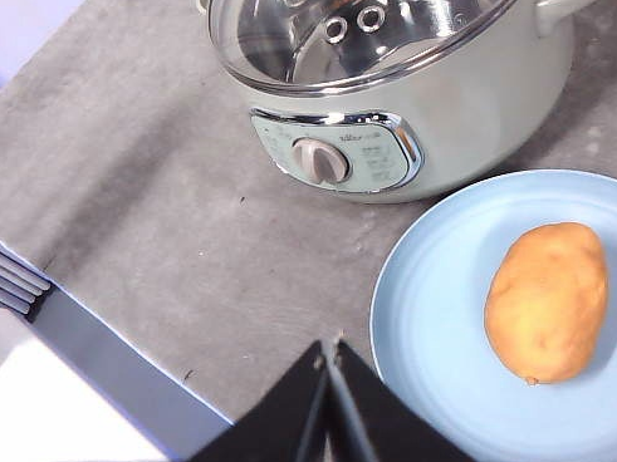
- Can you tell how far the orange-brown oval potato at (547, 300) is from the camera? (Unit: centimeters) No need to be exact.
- 30 cm
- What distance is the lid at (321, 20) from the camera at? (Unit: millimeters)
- 470 mm
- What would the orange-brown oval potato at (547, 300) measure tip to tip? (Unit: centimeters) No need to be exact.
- 9 cm
